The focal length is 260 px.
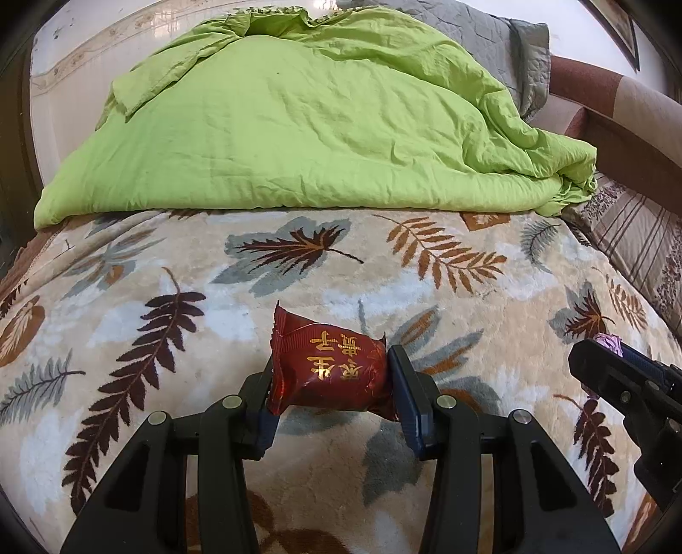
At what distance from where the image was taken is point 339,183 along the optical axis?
33.3cm

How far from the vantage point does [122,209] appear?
0.295 meters

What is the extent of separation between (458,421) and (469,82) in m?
0.647

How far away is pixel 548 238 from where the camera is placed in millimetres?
350

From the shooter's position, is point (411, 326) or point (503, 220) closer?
point (411, 326)

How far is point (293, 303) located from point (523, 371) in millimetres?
208

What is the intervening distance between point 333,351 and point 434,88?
0.575 metres

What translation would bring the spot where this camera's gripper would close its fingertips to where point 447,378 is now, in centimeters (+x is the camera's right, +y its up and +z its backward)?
(7.9, -3.5, -4.2)

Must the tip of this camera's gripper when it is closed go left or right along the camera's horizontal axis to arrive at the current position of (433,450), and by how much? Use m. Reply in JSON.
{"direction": "right", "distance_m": 0.028}

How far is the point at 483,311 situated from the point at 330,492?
0.659 ft

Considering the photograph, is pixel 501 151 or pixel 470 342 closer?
pixel 470 342

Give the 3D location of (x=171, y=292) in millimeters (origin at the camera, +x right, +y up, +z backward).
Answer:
(-159, -9, -210)

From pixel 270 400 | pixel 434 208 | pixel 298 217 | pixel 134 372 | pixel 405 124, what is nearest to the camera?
pixel 270 400

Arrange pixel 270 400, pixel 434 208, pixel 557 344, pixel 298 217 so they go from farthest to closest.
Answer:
1. pixel 434 208
2. pixel 298 217
3. pixel 557 344
4. pixel 270 400

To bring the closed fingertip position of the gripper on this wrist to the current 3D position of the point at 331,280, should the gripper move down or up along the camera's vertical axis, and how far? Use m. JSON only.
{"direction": "up", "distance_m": 0.038}

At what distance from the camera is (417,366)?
0.590 ft

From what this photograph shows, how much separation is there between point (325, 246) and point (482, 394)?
8.37 inches

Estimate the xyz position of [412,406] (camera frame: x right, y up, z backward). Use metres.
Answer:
(0.023, -0.040, -0.076)

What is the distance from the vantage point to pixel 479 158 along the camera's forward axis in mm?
423

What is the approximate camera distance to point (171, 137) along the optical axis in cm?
29.2

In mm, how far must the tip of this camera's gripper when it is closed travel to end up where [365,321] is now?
82

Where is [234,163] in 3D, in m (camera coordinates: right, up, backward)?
(-0.144, 0.164, -0.311)

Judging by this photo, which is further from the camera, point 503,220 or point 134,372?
point 503,220

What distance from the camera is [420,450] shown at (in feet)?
0.211

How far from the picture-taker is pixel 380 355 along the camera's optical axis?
109 mm

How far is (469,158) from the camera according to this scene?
435 millimetres

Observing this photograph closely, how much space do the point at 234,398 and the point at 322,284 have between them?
167 millimetres
